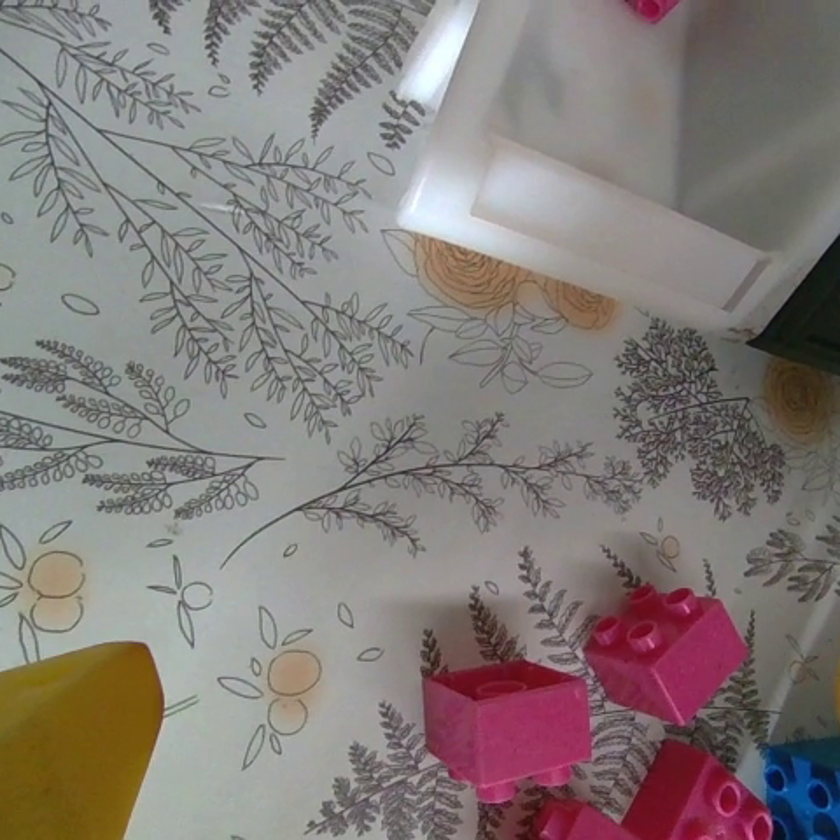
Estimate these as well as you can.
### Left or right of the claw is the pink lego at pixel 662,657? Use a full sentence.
Horizontally, the pink lego at pixel 662,657 is offset from the gripper to the right.

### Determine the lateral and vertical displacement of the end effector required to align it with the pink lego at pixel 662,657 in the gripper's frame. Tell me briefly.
The gripper should go 4.5 cm right and 6.3 cm down.

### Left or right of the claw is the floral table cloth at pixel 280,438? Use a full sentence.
Horizontally, the floral table cloth is offset from the gripper to the left.

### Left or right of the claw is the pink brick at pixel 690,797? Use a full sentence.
Horizontally, the pink brick at pixel 690,797 is offset from the gripper to the right.

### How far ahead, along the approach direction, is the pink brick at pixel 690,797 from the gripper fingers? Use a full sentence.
Counting only the direction the gripper points, the pink brick at pixel 690,797 is ahead of the jaw tips by 5.8 cm.

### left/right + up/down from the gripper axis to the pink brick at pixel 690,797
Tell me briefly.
It's 5.7 cm right and 10.9 cm down.

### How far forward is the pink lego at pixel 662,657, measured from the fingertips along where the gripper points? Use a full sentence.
Counting only the direction the gripper points, the pink lego at pixel 662,657 is ahead of the jaw tips by 6.6 cm.

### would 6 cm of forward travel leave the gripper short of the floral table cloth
yep

